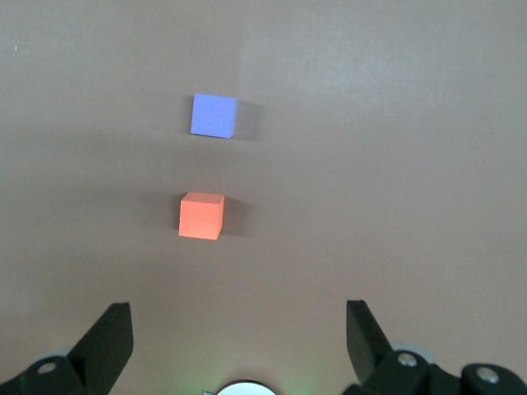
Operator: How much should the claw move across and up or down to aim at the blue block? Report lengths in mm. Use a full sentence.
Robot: The sideways and vertical offset from the gripper's axis to the blue block is 59 mm to the left and 108 mm up.
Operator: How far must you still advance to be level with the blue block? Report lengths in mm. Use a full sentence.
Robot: Only counting the approach direction, the blue block is forward of the fingertip plane by 400 mm.
